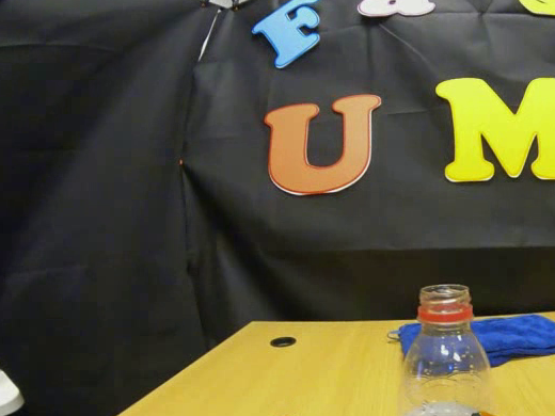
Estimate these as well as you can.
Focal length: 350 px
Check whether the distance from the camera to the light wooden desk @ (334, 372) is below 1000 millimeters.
yes
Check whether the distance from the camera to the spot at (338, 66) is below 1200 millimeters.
yes
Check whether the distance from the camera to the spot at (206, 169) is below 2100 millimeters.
yes
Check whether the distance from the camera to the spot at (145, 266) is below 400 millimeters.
no
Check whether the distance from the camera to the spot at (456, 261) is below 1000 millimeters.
yes
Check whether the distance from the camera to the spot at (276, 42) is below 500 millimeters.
no
